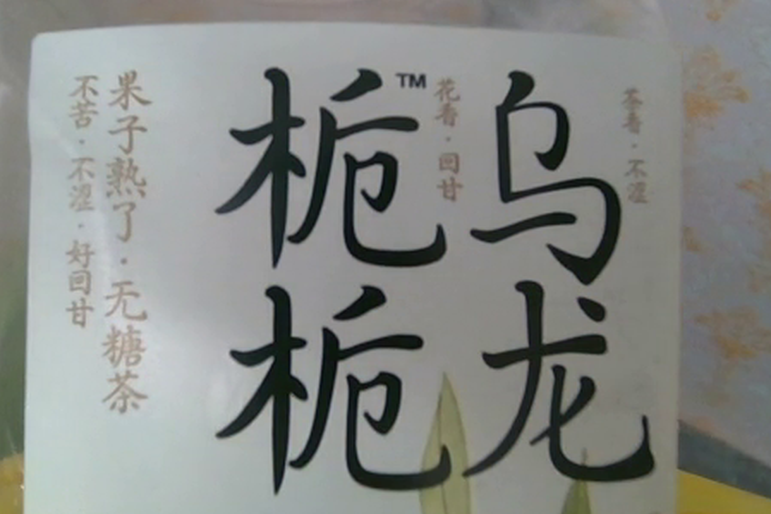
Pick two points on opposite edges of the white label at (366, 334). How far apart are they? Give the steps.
Real span ≈ 5.9 cm
Opposite edges: (30, 329), (678, 339)
Apparent span = √((678 - 30)² + (339 - 329)²) = 648 px
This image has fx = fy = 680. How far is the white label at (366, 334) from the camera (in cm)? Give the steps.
Depth = focal length × real span / apparent span = 680 × 5.9 / 648 = 6.2 cm
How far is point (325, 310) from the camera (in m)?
0.060
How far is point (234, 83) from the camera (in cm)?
6.1
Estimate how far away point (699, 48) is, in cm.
44.0
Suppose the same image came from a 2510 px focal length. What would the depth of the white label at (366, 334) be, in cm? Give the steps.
Depth = focal length × real span / apparent span = 2510 × 5.9 / 648 = 22.9 cm
